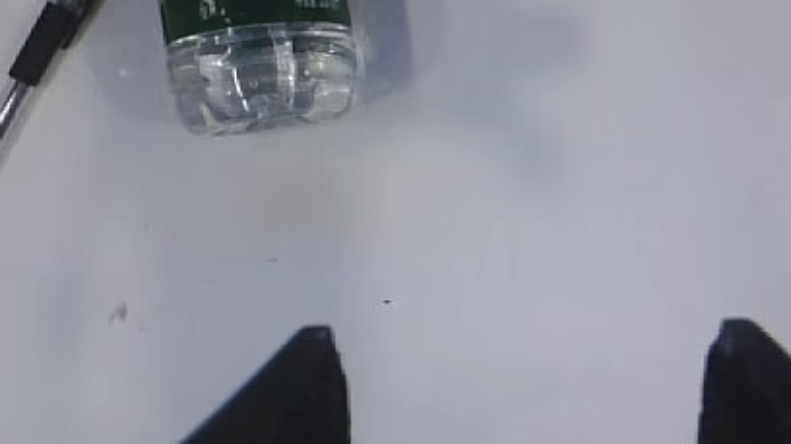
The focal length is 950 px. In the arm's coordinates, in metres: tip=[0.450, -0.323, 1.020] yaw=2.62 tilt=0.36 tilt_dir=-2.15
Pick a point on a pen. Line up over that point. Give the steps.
Pen: at (70, 2)
Where the gripper would land: (494, 176)
Offset right in the image ≈ -0.149 m
Offset up in the image ≈ 0.064 m
Image right, in the arm's axes = (cos(yaw), sin(yaw)) = (cos(2.62), sin(2.62)) = (-0.867, 0.498)
Image up, in the arm's axes = (-sin(yaw), cos(yaw)) = (-0.498, -0.867)
Move = offset right × image right + offset up × image up = -0.149 × (-0.867, 0.498) + 0.064 × (-0.498, -0.867) = (0.097, -0.130) m
Target = tip + move = (0.450, -0.323) + (0.097, -0.130) = (0.547, -0.453) m
Length of the move = √(0.097² + (-0.130)²) = 0.162 m
Already lined up (within 0.02 m)? 0.162 ≥ 0.02, so no
